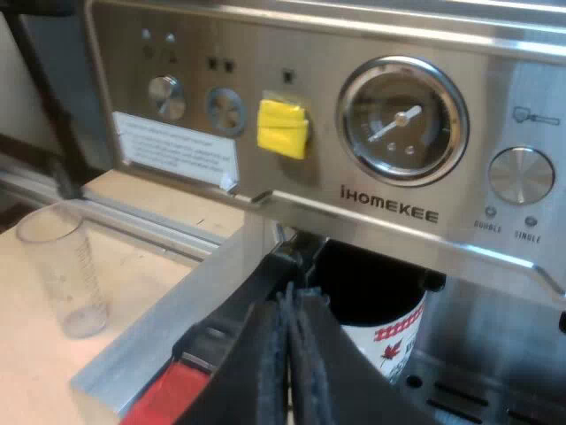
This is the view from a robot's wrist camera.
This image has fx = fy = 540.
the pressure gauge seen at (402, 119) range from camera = 19.3 centimetres
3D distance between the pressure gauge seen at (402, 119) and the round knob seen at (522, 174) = 4.4 centimetres
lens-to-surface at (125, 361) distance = 40.0 centimetres
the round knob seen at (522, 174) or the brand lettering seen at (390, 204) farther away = The brand lettering
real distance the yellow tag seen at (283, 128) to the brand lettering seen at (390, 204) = 5.2 centimetres
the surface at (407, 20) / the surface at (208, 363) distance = 14.4 centimetres
